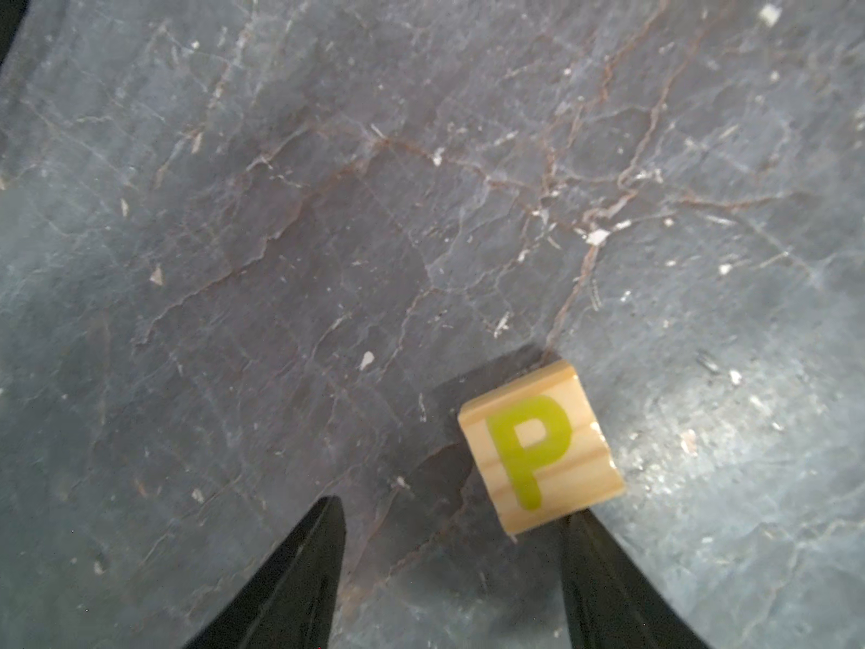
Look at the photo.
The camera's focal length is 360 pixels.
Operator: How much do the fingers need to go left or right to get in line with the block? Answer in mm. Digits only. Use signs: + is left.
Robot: -22
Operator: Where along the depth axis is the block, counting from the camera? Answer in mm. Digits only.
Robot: 85
